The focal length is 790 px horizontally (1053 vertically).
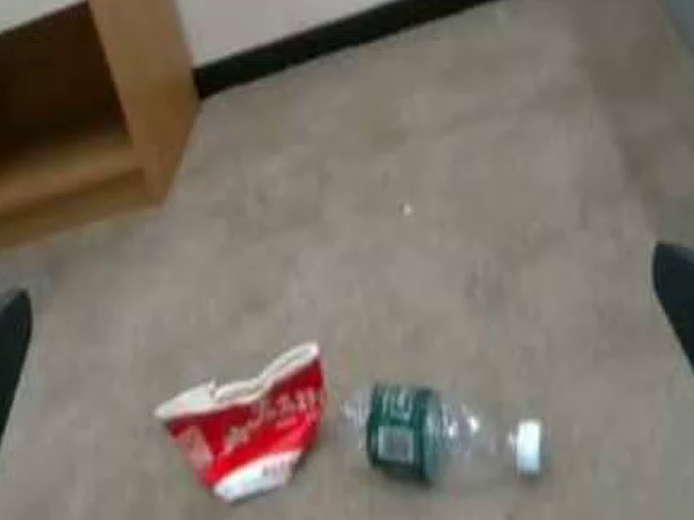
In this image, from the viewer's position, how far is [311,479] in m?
0.76

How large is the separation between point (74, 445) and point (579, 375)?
0.56 metres

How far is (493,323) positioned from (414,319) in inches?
3.51

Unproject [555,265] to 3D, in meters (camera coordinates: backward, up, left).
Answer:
(-0.878, -0.003, -0.225)

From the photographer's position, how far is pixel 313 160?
1.22 metres

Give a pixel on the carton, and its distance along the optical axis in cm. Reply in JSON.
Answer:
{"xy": [249, 426], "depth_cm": 76.9}

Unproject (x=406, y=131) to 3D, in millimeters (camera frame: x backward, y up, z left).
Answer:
(-1186, 146, -86)

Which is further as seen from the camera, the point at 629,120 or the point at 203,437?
the point at 629,120

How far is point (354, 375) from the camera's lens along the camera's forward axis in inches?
33.34

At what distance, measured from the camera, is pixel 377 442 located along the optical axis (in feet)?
2.31

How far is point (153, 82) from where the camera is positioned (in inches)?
51.03

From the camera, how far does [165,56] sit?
135.9 cm

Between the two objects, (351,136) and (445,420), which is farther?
(351,136)

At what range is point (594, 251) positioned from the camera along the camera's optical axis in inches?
34.51

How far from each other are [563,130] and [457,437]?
469 millimetres

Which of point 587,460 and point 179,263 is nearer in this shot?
point 587,460

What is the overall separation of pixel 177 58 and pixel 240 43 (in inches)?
5.10

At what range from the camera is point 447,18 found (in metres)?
1.44
